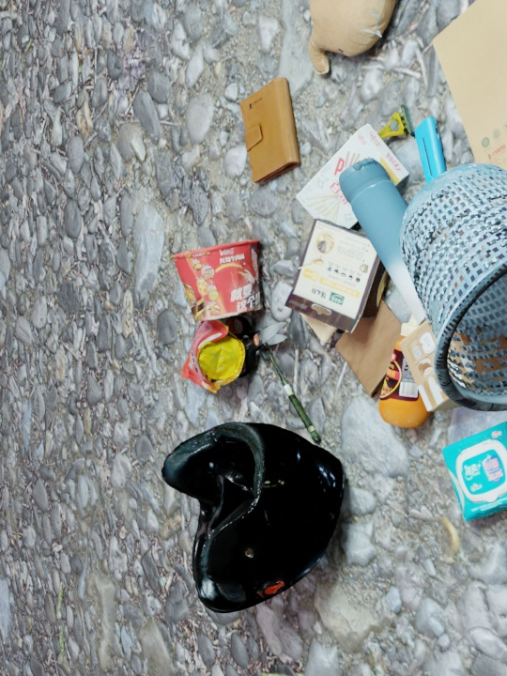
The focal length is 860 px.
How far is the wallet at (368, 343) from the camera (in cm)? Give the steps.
Opposite edges: (347, 364), (401, 320)
Real size across the view ≈ 9.4 cm
Size in pixels = √((401 - 347)² + (364 - 320)²) = 70 px
Depth = focal length · real size / size in pixels = 860 · 9.4 / 70 = 115.5 cm
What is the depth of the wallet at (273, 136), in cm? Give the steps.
Opposite edges: (263, 86), (277, 176)
Real size across the view ≈ 13.6 cm
Size in pixels = √((277 - 263)² + (176 - 86)²) = 91 px
Depth = focal length · real size / size in pixels = 860 · 13.6 / 91 = 128.5 cm
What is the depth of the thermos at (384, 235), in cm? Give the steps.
Opposite edges: (343, 171), (425, 317)
Real size across the view ≈ 20.6 cm
Size in pixels = √((425 - 343)² + (317 - 171)²) = 167 px
Depth = focal length · real size / size in pixels = 860 · 20.6 / 167 = 106.1 cm
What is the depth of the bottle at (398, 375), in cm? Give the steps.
Opposite edges: (402, 324), (415, 427)
Real size across the view ≈ 13.2 cm
Size in pixels = √((415 - 402)² + (427 - 324)²) = 104 px
Depth = focal length · real size / size in pixels = 860 · 13.2 / 104 = 109.2 cm
